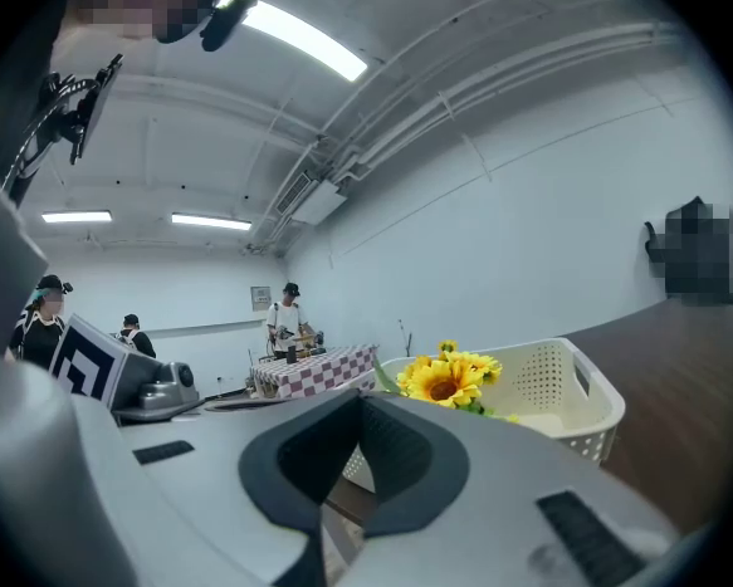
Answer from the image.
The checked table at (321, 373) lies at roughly 4 ft from the camera.
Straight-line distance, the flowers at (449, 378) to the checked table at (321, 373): 4 ft.
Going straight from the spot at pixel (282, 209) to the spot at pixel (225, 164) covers 3 ft.
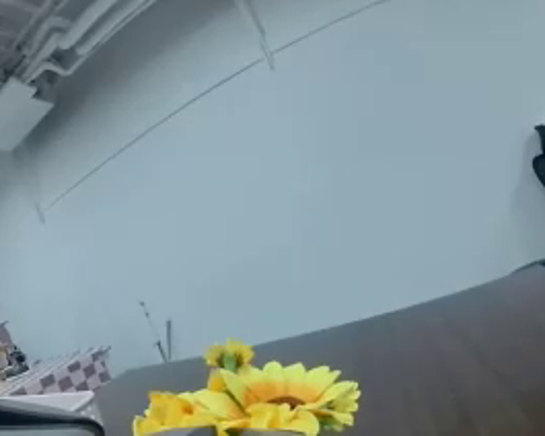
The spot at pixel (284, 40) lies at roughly 6 ft from the camera.
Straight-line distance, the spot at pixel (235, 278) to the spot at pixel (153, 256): 2 ft.
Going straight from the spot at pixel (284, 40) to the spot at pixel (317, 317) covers 6 ft.
